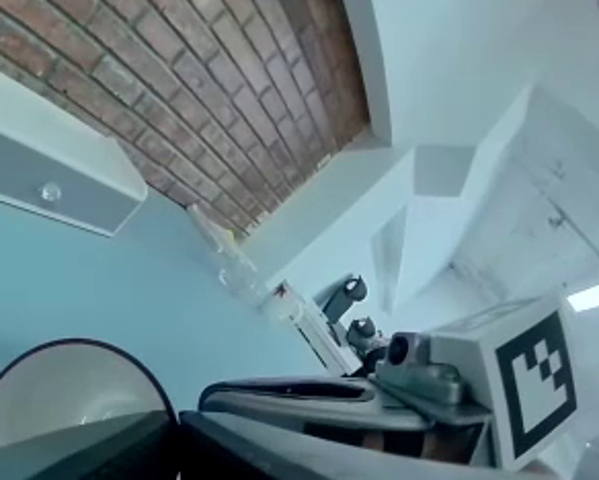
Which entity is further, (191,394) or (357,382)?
(191,394)

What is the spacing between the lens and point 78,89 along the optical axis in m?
0.434

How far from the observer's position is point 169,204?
725mm

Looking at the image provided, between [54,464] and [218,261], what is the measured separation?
2.264 feet

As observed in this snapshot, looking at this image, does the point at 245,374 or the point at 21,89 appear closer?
the point at 21,89

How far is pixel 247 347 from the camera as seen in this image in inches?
19.31

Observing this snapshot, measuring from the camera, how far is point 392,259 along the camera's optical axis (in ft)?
8.697

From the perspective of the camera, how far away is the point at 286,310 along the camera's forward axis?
73.1 cm

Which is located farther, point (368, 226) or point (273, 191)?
point (368, 226)

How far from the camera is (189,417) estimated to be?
0.311 ft

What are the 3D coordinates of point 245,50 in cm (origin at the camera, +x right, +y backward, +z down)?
(-9.2, -64.8, -42.5)

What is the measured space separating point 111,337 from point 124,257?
0.146 metres

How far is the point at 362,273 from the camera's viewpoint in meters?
2.821

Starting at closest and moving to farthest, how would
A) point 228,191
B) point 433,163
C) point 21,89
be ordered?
point 21,89
point 228,191
point 433,163

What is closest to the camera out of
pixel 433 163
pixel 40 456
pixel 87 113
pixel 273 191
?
pixel 40 456

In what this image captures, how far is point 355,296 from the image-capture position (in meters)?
2.649

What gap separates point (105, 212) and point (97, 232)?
0.108 ft

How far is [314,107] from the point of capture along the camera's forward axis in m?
0.943

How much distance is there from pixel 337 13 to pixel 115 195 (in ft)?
2.515

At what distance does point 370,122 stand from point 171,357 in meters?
1.148

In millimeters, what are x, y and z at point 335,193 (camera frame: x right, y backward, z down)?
(129, -1161, -162)

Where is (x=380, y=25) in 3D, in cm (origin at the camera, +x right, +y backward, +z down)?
(22.0, -69.5, -48.6)

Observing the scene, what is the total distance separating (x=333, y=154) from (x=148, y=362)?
3.518 ft
